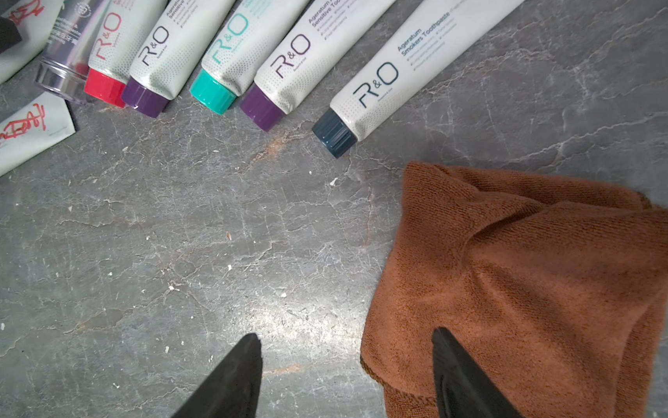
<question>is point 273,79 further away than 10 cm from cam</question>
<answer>yes</answer>
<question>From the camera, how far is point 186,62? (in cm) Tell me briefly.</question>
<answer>Relative to the camera, point 186,62 sits at a depth of 21.8 cm.</answer>
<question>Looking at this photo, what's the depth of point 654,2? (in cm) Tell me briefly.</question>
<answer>The camera sees point 654,2 at a depth of 14.6 cm.</answer>
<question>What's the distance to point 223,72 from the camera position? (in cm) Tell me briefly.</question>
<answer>The depth of point 223,72 is 19.2 cm.</answer>
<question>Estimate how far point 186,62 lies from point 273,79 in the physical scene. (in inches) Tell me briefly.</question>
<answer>The estimated distance from point 186,62 to point 273,79 is 3.7 in.</answer>
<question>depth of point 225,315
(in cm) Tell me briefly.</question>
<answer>In camera coordinates, point 225,315 has a depth of 23.1 cm.</answer>
